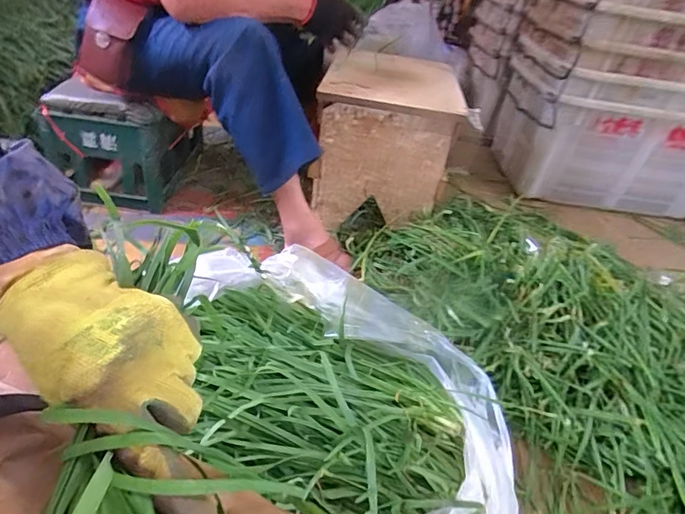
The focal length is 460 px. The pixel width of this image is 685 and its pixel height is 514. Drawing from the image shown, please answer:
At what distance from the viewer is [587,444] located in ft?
2.461

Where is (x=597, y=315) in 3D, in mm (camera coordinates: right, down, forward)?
(461, 106, 853)

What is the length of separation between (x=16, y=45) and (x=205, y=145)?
0.537 m

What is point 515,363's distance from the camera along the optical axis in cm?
78.2

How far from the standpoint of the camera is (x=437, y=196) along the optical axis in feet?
3.560

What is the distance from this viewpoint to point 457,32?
5.934ft

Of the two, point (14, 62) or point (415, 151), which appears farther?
point (14, 62)

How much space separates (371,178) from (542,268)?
0.412 metres

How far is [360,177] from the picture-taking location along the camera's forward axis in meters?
1.057

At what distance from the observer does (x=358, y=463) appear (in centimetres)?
54.1

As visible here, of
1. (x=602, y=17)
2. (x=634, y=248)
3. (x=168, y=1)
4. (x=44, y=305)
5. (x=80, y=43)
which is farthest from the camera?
(x=634, y=248)

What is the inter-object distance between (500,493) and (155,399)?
450mm

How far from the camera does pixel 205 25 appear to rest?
0.812 metres

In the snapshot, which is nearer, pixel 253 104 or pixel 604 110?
pixel 253 104

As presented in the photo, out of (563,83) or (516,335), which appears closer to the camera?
(516,335)

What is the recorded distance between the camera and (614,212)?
1408 millimetres

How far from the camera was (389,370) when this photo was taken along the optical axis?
66.2cm

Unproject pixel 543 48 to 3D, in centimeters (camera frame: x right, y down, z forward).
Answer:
(55.9, -58.1, 130.2)

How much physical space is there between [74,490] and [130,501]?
31 mm

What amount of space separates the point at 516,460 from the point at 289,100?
72.5 centimetres

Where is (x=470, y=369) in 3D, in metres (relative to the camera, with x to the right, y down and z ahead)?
(0.190, 0.168, 0.689)

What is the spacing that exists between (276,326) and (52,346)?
42.6 centimetres

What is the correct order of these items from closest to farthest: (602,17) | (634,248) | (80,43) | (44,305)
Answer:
(44,305)
(80,43)
(602,17)
(634,248)
